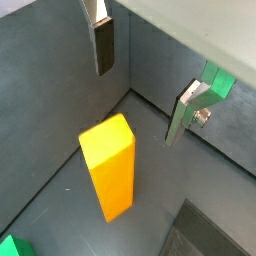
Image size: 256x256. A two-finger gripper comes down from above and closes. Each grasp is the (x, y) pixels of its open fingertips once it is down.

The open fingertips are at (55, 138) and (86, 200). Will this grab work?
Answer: No

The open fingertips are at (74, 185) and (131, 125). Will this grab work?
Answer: Yes

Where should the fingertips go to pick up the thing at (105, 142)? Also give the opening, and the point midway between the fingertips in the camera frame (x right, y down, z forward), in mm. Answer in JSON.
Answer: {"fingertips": [[81, 178], [136, 142]], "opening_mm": 69, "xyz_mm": [-17, 26, 178]}

